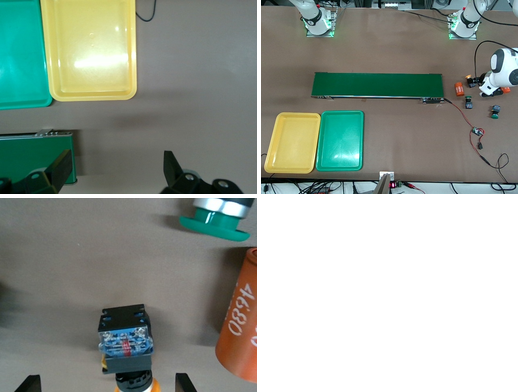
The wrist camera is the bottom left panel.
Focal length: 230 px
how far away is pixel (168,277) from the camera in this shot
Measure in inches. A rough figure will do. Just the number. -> 6
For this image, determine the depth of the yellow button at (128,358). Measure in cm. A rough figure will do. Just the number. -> 15
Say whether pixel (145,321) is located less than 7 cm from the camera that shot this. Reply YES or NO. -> NO
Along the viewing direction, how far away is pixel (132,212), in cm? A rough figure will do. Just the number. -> 14
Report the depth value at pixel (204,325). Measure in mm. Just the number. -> 182
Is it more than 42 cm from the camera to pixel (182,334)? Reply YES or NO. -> NO
